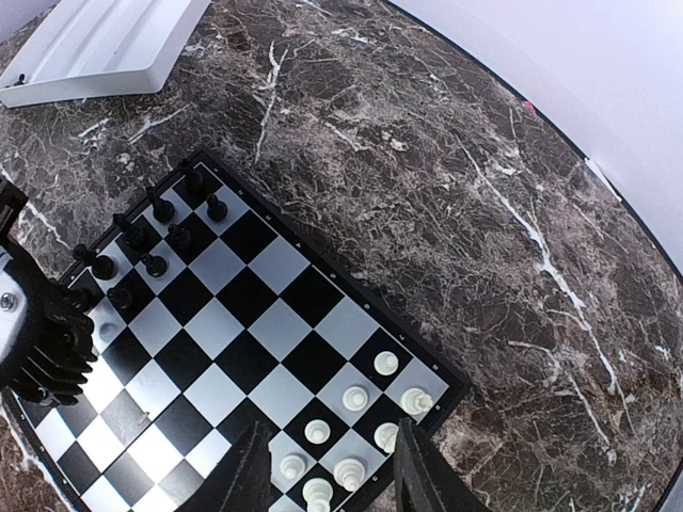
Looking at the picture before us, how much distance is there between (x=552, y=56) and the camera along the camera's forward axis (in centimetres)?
30.4

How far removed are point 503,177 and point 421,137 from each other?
86 millimetres

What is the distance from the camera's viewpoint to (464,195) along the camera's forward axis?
0.300m

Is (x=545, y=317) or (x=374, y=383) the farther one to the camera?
(x=545, y=317)

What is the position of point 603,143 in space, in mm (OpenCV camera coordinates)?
(304, -127, 318)

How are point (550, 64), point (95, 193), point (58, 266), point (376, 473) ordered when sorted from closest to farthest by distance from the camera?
point (376, 473) < point (58, 266) < point (95, 193) < point (550, 64)

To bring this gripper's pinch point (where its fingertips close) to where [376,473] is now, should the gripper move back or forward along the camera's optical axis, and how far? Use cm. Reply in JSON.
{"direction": "forward", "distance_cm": 11.5}

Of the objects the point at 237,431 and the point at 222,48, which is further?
the point at 222,48

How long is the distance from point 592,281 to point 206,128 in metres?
0.386

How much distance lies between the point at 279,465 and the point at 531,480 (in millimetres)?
195

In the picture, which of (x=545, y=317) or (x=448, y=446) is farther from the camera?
(x=545, y=317)

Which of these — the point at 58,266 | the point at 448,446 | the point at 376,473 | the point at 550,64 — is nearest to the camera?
the point at 376,473

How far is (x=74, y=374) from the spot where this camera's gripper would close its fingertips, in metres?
0.094

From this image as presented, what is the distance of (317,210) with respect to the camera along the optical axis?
0.288 m

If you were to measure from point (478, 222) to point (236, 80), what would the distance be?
27.2 cm

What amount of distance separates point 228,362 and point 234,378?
11 millimetres

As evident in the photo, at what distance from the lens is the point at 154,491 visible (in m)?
0.195

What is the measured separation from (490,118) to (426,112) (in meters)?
0.070

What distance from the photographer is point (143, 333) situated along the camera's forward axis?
23.2 centimetres

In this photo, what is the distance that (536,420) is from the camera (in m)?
0.237

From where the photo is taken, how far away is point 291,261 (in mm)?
256

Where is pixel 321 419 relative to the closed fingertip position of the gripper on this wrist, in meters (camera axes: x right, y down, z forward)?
(-0.007, 0.053, 0.126)

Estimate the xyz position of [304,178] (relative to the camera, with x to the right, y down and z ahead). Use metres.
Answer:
(-0.022, -0.065, 0.298)

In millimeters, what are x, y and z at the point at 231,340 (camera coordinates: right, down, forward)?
(-67, 56, 234)

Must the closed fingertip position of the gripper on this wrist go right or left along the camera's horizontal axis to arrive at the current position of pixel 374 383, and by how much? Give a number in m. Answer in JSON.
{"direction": "right", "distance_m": 0.027}

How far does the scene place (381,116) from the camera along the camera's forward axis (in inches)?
12.81

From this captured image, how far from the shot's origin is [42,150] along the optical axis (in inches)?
11.98
